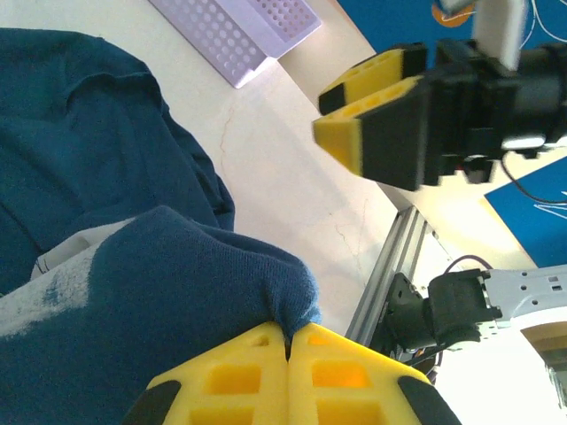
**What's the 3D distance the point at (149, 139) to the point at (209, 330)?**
The distance is about 29.7cm.

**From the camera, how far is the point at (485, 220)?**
69.5cm.

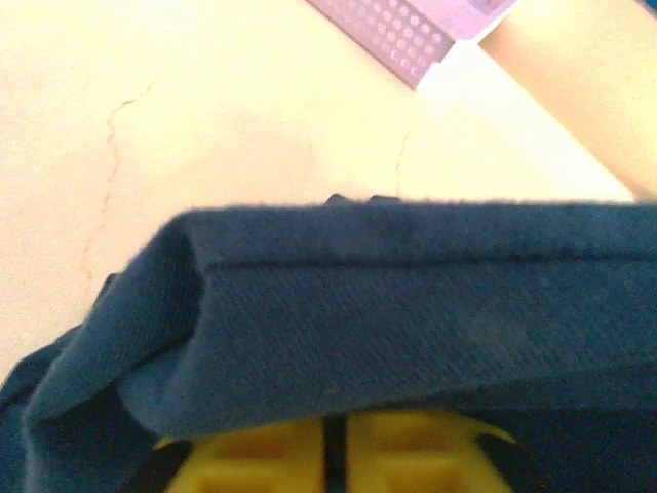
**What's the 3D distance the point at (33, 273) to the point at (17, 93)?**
The distance is about 15.7cm.

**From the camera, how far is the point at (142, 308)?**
6.1cm.

